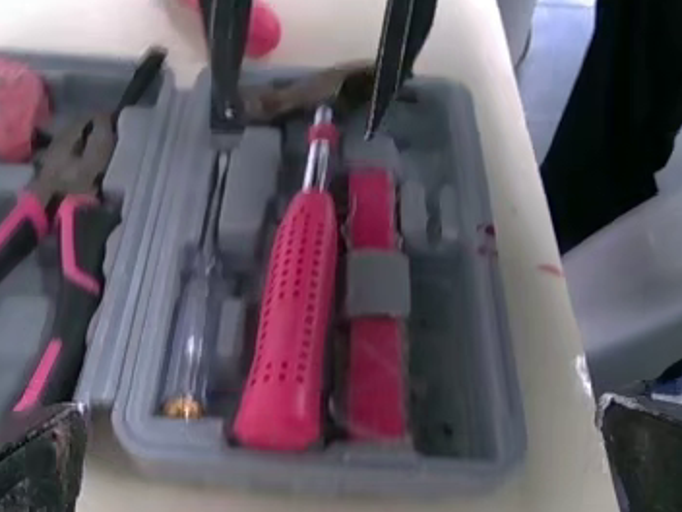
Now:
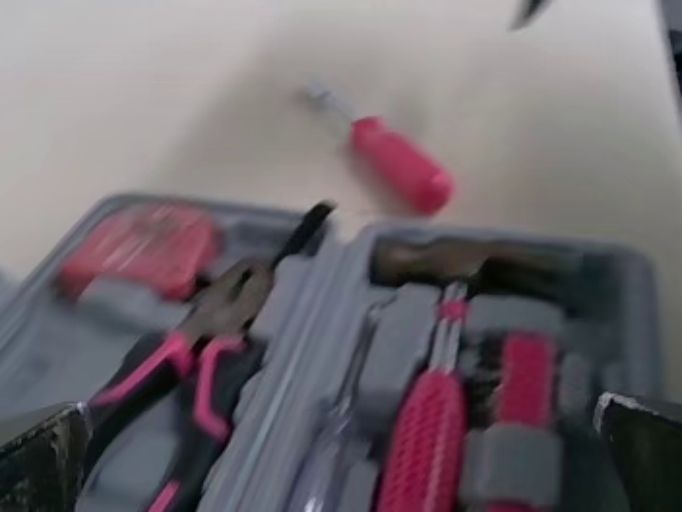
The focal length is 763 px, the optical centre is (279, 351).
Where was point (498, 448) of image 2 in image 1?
[355, 273]
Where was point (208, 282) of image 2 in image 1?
[47, 139]
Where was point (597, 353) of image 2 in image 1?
[430, 180]
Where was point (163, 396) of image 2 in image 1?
[23, 259]
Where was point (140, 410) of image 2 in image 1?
[2, 275]
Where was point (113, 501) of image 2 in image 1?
out of view
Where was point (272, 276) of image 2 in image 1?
[114, 129]
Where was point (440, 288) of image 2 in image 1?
[281, 128]
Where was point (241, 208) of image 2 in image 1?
[66, 59]
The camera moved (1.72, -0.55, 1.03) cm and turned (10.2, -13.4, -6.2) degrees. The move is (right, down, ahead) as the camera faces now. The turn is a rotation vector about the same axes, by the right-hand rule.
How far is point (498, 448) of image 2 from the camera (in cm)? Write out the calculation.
In image 1: (355, 273)
Lens distortion: small
With the camera's turn undone = (355, 273) rotated by (-10.2, 13.4, 6.2) degrees = (544, 428)
Parallax in x = 544 - 498 = 46 px
Pixels from centre = 544 - 279 = 265 px
Depth = (focal length * move right - pixels from centre * move ahead) / parallax = (763 * 1.72 - 265 * 1.03) / 46 = (1312.36 - 272.95) / 46 = 1039.41 / 46 = 22.6 cm
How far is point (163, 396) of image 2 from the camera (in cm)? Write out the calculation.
In image 1: (23, 259)
Lens distortion: small
With the camera's turn undone = (23, 259) rotated by (-10.2, 13.4, 6.2) degrees = (215, 381)
Parallax in x = 215 - 163 = 52 px
Pixels from centre = 215 - 279 = -64 px
Depth = (focal length * move right - pixels from centre * move ahead) / parallax = (763 * 1.72 - (-64) * 1.03) / 52 = (1312.36 - (-65.92)) / 52 = 1378.28 / 52 = 26.5 cm
